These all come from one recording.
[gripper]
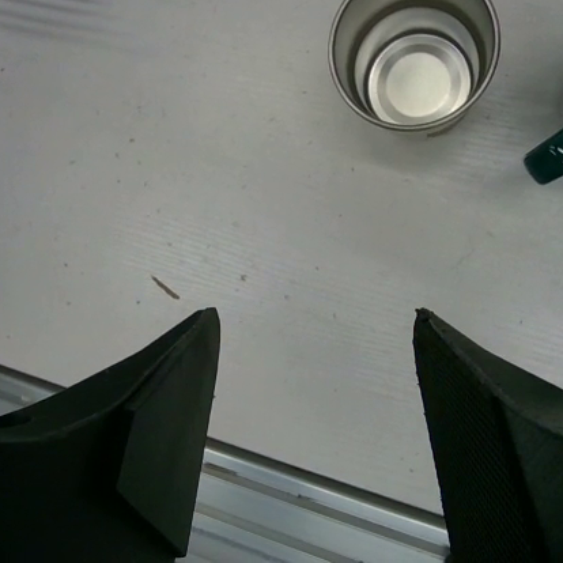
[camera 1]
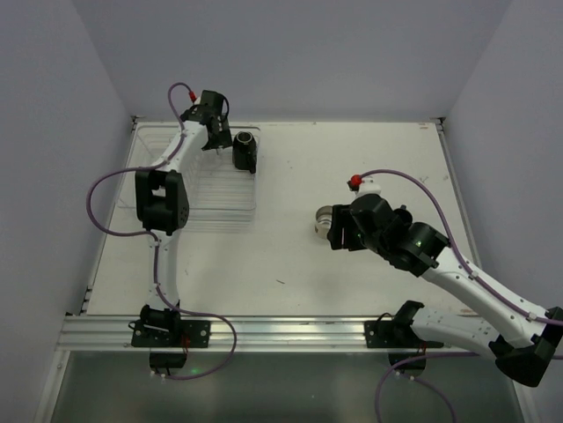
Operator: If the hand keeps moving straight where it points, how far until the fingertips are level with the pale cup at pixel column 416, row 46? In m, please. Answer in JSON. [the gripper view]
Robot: {"estimate_m": 0.211}
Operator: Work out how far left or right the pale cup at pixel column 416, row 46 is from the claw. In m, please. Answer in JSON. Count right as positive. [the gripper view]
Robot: {"right_m": 0.059}
